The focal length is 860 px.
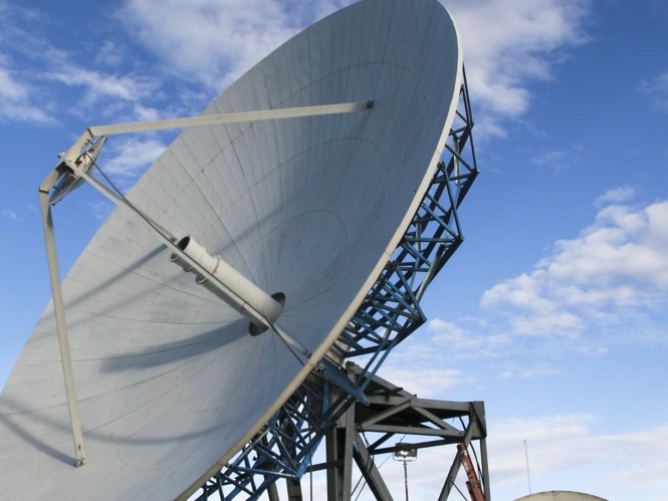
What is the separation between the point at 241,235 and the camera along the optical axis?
30.0 metres

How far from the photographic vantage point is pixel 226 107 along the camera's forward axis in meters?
32.1

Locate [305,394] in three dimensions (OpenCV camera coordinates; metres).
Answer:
(-0.86, 4.37, 26.05)

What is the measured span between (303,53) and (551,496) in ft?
58.8

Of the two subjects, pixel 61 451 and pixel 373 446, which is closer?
pixel 61 451

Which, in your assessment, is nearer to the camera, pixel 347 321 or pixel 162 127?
pixel 347 321

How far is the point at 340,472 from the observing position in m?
31.6

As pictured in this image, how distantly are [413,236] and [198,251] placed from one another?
6169mm

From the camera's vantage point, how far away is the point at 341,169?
26351mm

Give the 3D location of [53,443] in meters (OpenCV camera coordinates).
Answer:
(-8.86, 6.10, 26.93)

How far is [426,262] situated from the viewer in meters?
24.2

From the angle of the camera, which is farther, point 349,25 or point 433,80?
point 349,25

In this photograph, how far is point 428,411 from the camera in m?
36.1

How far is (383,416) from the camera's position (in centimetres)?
3407

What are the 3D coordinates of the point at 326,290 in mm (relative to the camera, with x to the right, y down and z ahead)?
(-191, 1089, 23219)

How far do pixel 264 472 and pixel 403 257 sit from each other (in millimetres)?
7368

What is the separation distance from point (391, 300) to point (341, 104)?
20.5 feet

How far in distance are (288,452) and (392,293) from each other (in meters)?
5.99

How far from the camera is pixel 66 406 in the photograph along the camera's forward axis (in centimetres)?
2823

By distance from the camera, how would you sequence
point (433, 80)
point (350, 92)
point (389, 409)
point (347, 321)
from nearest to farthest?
point (347, 321) < point (433, 80) < point (350, 92) < point (389, 409)

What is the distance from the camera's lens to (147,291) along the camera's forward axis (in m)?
30.7

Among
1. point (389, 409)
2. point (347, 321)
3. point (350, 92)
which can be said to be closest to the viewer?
point (347, 321)

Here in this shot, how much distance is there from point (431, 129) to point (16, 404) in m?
17.0
